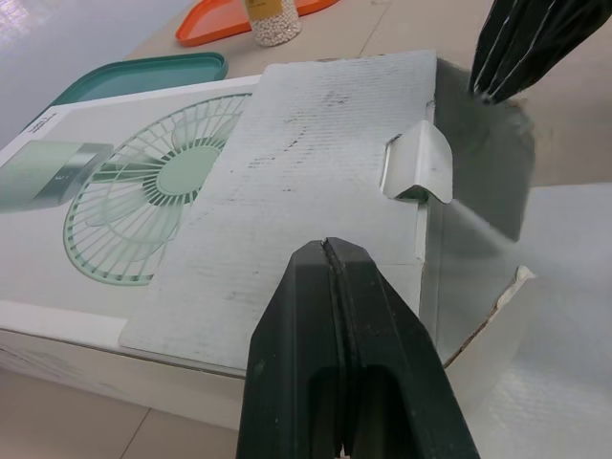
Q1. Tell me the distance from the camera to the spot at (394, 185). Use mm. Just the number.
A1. 110

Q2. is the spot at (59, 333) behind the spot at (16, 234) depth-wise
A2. no

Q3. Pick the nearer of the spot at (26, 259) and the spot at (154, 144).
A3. spot at (26, 259)

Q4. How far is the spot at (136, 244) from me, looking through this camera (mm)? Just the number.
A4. 126

